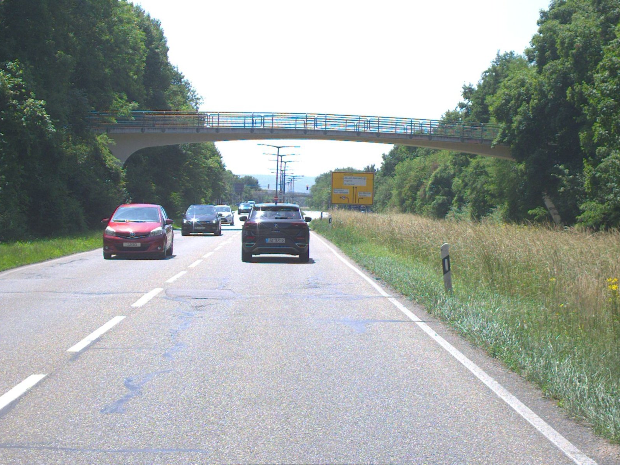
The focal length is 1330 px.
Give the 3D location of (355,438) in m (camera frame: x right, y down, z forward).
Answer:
(0.29, 1.34, 8.69)

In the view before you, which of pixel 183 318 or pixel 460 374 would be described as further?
pixel 183 318

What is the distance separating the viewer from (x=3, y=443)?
326 inches

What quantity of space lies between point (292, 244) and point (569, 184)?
42.5 metres

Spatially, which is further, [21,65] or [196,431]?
[21,65]

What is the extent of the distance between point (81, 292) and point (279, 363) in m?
9.80

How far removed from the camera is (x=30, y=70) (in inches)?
1927

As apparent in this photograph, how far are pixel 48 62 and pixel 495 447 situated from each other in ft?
154

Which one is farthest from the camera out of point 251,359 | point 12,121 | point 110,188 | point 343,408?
point 110,188

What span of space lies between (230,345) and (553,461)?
653cm

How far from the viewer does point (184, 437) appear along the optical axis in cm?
855

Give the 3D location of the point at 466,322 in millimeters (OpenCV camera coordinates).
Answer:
(1916, 1091, 16281)

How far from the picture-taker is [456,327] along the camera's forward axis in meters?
16.3

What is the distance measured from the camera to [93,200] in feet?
209

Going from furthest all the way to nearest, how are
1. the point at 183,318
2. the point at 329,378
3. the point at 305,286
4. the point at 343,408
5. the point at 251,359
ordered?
1. the point at 305,286
2. the point at 183,318
3. the point at 251,359
4. the point at 329,378
5. the point at 343,408

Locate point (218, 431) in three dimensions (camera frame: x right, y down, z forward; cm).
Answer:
(-61, 132, 891)

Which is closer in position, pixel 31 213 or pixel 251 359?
pixel 251 359

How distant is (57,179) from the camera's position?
184 ft

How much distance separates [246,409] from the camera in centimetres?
975

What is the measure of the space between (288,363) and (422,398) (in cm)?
241

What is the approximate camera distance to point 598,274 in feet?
60.7

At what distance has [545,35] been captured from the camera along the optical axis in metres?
76.4

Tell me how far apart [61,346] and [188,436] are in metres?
5.40
